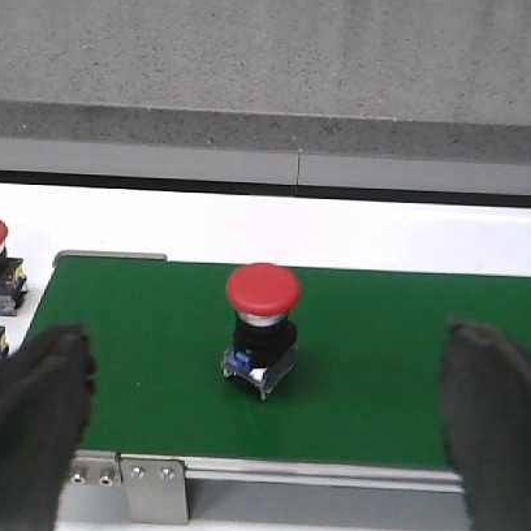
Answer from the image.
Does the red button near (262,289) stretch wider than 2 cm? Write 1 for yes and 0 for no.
1
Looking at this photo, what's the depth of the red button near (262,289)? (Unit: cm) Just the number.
33.8
